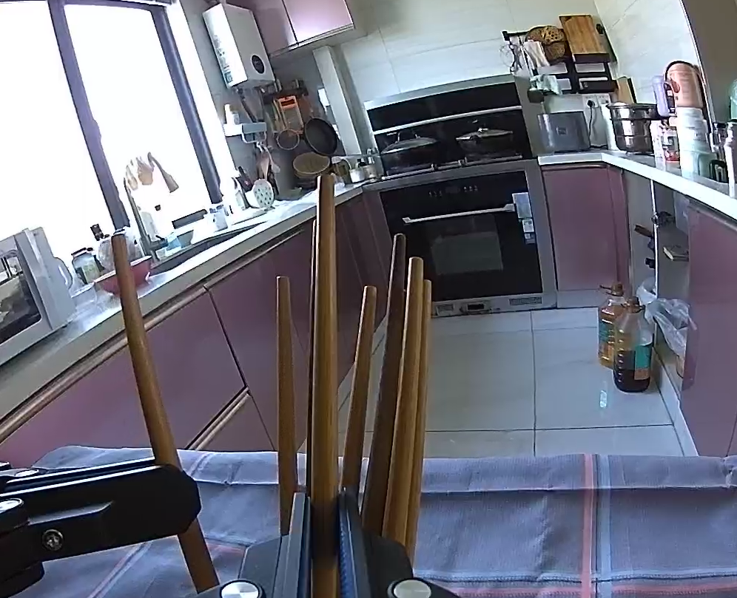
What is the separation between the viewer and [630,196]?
172.4cm

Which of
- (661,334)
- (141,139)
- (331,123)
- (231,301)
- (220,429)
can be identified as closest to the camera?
(220,429)

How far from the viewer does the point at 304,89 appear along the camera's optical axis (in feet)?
9.007

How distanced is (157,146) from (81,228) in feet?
2.272

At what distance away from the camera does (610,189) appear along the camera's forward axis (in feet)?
6.484

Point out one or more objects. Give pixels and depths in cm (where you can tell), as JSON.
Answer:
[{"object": "blue-grey checked tablecloth", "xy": [687, 562], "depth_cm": 17.8}, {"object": "tall chopstick", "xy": [324, 326]}]

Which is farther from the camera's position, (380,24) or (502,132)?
(380,24)

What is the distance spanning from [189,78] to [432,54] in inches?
55.22

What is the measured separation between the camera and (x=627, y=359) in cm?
150.4

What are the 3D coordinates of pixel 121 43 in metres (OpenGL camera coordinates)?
(-1.154, 1.374, -1.787)

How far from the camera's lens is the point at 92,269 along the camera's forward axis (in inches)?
54.98

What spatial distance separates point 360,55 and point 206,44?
95.2cm

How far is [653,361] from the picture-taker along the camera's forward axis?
1.485 metres

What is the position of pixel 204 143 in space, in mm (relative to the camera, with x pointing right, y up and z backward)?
(-855, 889, -2278)

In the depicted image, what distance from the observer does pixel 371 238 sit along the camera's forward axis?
2438 mm

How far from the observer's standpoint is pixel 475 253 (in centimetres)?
234.5

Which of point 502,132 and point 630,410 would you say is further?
point 502,132

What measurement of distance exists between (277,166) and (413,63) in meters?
1.063
